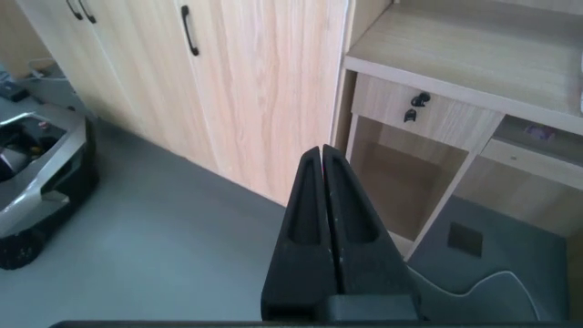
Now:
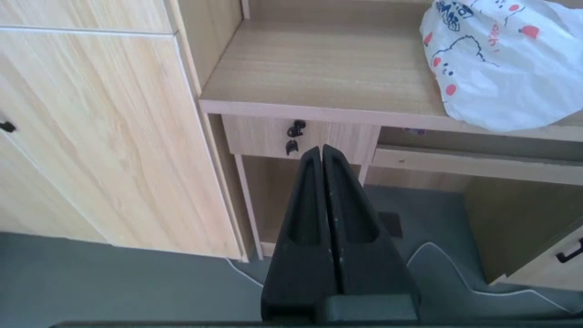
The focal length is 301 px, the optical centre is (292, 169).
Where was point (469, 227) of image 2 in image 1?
[565, 273]
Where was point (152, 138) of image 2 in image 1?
[293, 83]
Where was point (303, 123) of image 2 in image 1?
[428, 96]
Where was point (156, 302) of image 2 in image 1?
[239, 230]
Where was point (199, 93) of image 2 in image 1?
[346, 51]
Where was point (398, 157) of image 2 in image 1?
[512, 153]
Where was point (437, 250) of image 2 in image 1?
[518, 282]
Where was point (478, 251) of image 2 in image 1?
[570, 301]
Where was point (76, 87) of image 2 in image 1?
[255, 28]
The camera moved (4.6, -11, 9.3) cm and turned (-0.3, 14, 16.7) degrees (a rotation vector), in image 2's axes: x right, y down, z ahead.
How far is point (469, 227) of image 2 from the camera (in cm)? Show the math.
Match in image 1: (565, 273)
Lens distortion: small
With the camera's turn undone = (565, 273) rotated by (0.3, -14, -16.7) degrees = (468, 195)
Shift in y = 195 − 227 = -32 px
Pixels from centre = 195 − 169 = 26 px
Depth = (focal length × move down − pixels from centre × move ahead) / shift = (301 × (-11) − 26 × 9.3) / (-32) = (-3311 − 241.8) / (-32) = -3552.8 / (-32) = 111.0 cm
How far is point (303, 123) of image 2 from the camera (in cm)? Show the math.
Match in image 1: (428, 96)
Lens distortion: small
With the camera's turn undone = (428, 96) rotated by (0.3, -14, -16.7) degrees = (323, 76)
Shift in y = 76 − 123 = -47 px
Pixels from centre = 76 − 169 = -93 px
Depth = (focal length × move down − pixels from centre × move ahead) / shift = (301 × (-11) − (-93) × 9.3) / (-47) = (-3311 − (-864.9)) / (-47) = -2446.1 / (-47) = 52.0 cm
